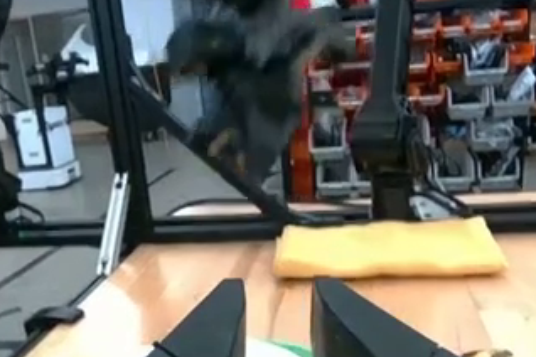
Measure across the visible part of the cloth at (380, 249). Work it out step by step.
Physical span ≈ 24.5 cm
Edge pixels: (274, 254), (498, 245)
Span in the image = √((498 − 274)² + (254 − 245)²) = 224 px
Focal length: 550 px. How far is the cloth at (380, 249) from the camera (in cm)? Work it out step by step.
Depth = focal length × physical span / span in the image = 550 × 24.5 / 224 = 60.2 cm
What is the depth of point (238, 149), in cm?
45.6
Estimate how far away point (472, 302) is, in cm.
52.3
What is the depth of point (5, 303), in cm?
266.7
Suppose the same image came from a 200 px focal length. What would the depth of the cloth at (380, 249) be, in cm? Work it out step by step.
Depth = focal length × physical span / span in the image = 200 × 24.5 / 224 = 21.9 cm
